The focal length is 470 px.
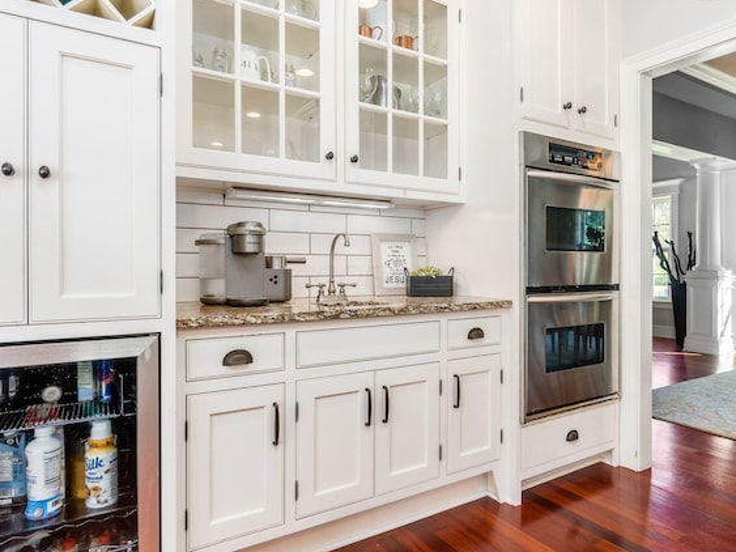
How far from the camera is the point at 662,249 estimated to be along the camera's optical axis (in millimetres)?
6443

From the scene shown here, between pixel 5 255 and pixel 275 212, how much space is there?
46.4 inches

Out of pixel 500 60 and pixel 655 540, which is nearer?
pixel 655 540

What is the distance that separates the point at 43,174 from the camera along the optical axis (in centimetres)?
126

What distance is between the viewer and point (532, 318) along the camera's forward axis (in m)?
2.20

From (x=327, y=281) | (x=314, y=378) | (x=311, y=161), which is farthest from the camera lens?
(x=327, y=281)

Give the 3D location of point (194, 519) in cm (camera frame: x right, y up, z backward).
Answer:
(-56, -78, -152)

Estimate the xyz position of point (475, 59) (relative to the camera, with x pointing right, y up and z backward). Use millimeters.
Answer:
(537, 1084, -2362)

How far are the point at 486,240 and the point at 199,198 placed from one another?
135 centimetres

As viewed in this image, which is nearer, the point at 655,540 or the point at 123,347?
the point at 123,347

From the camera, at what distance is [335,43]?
81.5 inches

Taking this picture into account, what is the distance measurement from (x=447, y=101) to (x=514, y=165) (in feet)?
1.77

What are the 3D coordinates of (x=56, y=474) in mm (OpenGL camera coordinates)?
(-906, -577, -1391)

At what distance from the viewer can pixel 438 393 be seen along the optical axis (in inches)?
79.0

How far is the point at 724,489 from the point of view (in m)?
2.24

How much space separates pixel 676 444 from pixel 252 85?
3.08 meters

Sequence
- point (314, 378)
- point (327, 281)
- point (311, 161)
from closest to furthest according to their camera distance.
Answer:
point (314, 378)
point (311, 161)
point (327, 281)

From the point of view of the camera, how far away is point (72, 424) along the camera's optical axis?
1.47m

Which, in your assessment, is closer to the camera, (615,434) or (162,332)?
(162,332)

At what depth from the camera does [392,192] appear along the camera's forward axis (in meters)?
2.25

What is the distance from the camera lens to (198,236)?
6.93 feet

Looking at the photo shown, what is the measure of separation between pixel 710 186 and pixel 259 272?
631cm

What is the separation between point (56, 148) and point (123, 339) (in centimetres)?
55
